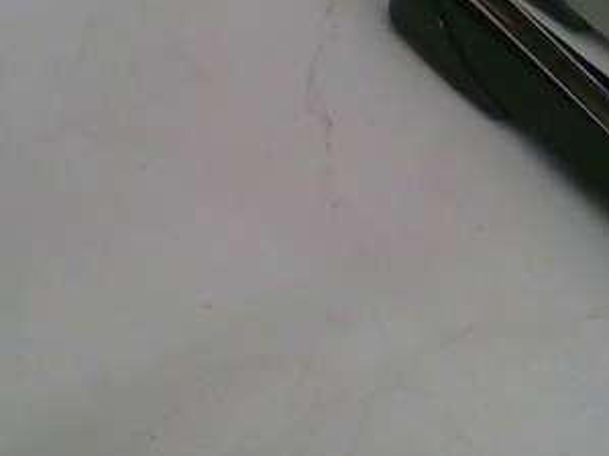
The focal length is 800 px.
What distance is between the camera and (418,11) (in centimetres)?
26.6

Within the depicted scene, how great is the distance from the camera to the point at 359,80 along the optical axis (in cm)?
26.8

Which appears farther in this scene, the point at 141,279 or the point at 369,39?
the point at 369,39

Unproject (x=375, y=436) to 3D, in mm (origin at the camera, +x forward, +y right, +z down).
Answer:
(206, 17, 52)

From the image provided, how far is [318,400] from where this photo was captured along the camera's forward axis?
8.20 inches

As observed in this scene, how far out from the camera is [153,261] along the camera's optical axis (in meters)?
0.22

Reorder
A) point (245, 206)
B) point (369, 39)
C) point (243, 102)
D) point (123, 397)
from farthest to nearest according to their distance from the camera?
point (369, 39), point (243, 102), point (245, 206), point (123, 397)

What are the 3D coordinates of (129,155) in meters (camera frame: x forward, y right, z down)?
(0.240, -0.053, -0.022)

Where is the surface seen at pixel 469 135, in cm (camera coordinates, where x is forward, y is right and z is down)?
(26.1, 5.3, -3.0)

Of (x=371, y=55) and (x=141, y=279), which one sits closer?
(x=141, y=279)

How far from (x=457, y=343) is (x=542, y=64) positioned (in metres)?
0.09

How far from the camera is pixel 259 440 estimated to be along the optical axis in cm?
20.1

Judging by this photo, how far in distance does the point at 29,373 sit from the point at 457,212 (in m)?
0.13

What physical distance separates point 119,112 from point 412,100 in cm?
9.6

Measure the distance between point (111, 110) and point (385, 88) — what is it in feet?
0.30

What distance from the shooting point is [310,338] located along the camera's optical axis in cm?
21.7

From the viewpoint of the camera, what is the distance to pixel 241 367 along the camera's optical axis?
0.689 feet

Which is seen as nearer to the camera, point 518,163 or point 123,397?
point 123,397

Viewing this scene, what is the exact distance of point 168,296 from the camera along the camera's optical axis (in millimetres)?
218

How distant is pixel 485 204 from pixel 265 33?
95 millimetres

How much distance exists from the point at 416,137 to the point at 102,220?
0.10 meters

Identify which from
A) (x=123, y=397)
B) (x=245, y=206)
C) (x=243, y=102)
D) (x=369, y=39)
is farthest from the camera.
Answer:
(x=369, y=39)

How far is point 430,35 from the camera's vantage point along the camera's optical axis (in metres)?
0.27
